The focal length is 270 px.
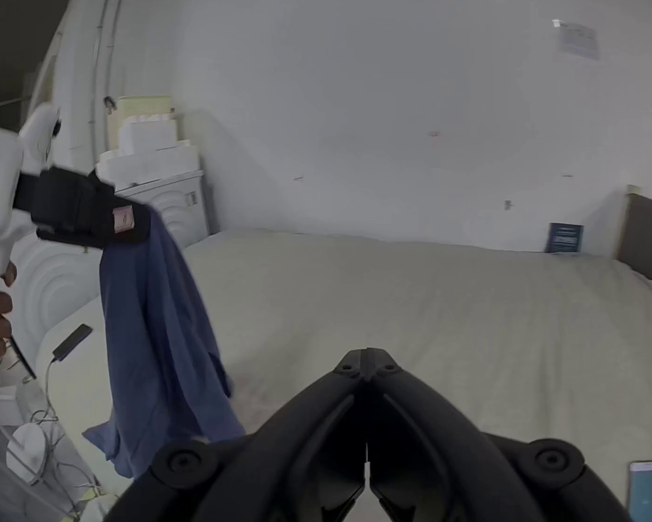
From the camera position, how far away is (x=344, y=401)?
0.254 ft

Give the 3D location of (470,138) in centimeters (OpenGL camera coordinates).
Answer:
(57.3, 49.5, -88.5)

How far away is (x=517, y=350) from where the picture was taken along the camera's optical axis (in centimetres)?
43.8

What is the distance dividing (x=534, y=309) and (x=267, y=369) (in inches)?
25.98

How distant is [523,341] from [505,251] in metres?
0.576

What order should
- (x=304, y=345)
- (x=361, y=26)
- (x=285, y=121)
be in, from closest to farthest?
(x=304, y=345) → (x=361, y=26) → (x=285, y=121)

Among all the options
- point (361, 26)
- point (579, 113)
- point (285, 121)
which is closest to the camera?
point (579, 113)

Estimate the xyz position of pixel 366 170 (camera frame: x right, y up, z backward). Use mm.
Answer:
(172, 402, -1124)

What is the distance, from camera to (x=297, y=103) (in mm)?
1129

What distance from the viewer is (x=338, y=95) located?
103.8 centimetres

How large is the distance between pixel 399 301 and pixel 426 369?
0.247 meters

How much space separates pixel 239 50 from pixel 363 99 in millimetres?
812

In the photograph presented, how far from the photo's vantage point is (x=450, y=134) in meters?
0.914

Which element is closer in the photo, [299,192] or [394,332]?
[394,332]

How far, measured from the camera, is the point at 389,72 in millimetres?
910

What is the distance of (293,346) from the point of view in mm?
556

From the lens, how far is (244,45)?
43.51 inches

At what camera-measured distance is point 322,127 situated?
1127mm

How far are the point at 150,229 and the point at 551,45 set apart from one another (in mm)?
1390

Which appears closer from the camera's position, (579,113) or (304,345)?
(304,345)

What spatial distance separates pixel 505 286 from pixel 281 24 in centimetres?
153.1

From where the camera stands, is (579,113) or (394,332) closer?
(394,332)

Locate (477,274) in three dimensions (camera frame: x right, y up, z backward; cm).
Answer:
(48.4, -4.9, -75.7)
